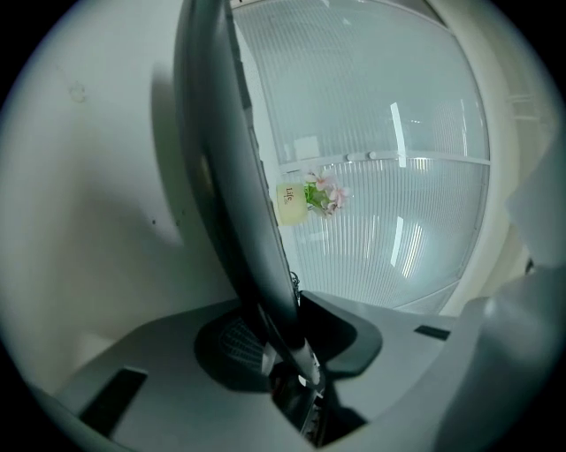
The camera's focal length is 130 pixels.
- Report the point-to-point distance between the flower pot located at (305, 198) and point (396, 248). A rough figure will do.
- 65 cm
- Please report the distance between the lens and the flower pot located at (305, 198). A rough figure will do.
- 36 cm
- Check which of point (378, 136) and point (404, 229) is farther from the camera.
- point (404, 229)
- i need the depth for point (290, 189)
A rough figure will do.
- 37 cm
